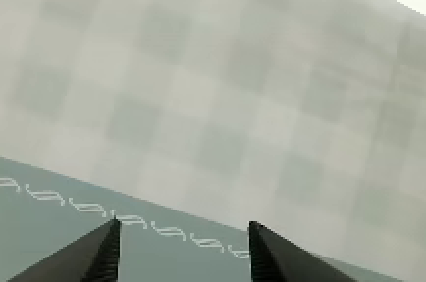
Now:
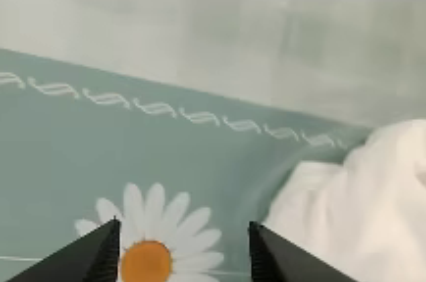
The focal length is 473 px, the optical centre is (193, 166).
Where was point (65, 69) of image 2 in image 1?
[183, 218]
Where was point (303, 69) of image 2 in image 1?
[373, 233]
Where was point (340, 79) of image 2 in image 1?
[405, 244]
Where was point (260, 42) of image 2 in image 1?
[338, 208]
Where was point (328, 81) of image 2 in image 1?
[395, 245]
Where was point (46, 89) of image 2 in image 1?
[166, 232]
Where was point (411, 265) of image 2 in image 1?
out of view
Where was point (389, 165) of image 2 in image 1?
out of view
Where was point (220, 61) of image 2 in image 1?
[304, 221]
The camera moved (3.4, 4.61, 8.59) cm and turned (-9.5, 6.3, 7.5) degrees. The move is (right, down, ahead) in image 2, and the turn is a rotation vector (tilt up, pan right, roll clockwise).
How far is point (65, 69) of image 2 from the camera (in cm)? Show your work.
In image 1: (183, 218)
Lens distortion: small
Corrected for the turn = (183, 218) rotated by (9.5, -6.3, -7.5) degrees = (133, 144)
Parallax in y = 144 - 69 = 75 px
Pixels from centre = 144 - 166 = -22 px
Depth = (focal length · move down - pixels from centre · move ahead) / parallax = (473 · 4.61 - (-22) · 8.59) / 75 = (2180.53 - (-188.98)) / 75 = 2369.51 / 75 = 31.6 cm
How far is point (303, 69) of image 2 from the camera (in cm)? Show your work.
In image 1: (373, 233)
Lens distortion: small
Corrected for the turn = (373, 233) rotated by (9.5, -6.3, -7.5) degrees = (317, 134)
Parallax in y = 134 - 69 = 65 px
Pixels from centre = 134 - 166 = -32 px
Depth = (focal length · move down - pixels from centre · move ahead) / parallax = (473 · 4.61 - (-32) · 8.59) / 65 = (2180.53 - (-274.88)) / 65 = 2455.41 / 65 = 37.8 cm
